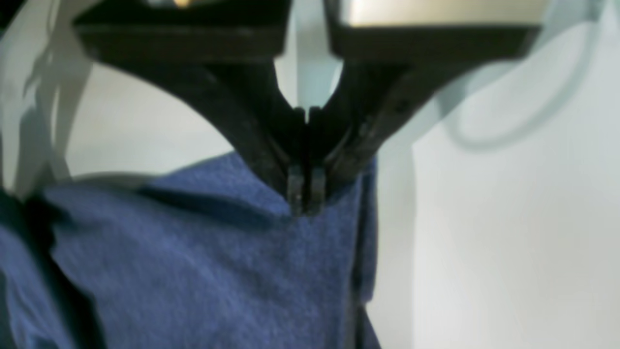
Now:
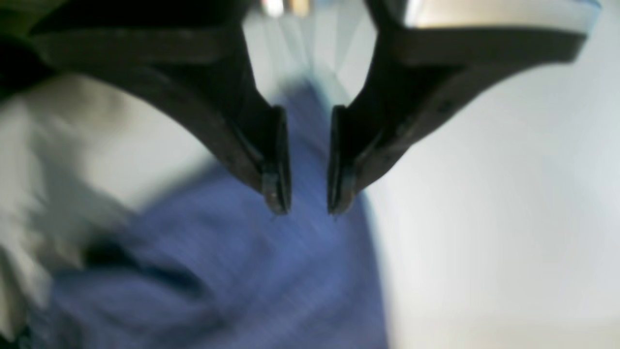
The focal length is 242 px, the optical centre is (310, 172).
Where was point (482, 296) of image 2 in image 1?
out of view
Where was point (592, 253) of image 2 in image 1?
out of view
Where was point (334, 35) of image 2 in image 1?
out of view
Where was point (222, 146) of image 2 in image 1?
on the gripper
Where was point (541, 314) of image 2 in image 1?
out of view
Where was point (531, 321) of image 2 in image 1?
out of view
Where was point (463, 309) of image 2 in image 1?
out of view
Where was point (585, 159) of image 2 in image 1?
out of view
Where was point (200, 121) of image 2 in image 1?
on the gripper
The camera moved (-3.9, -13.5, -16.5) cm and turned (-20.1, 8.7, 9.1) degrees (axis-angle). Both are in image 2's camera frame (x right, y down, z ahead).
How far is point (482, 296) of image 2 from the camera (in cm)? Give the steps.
Match in image 1: out of view, so can't triangulate
Estimated depth ≈ 22.7 cm
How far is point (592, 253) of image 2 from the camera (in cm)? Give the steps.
Match in image 1: out of view, so can't triangulate
Estimated depth ≈ 20.2 cm
